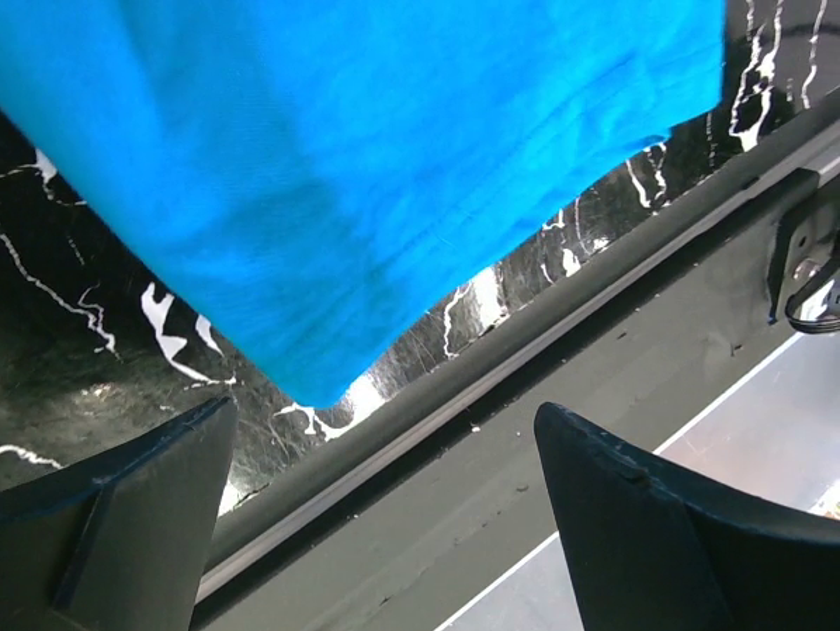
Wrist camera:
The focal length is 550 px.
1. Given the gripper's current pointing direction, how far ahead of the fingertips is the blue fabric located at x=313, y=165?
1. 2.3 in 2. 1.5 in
2
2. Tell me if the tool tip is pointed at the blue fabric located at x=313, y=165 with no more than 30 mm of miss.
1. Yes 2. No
2
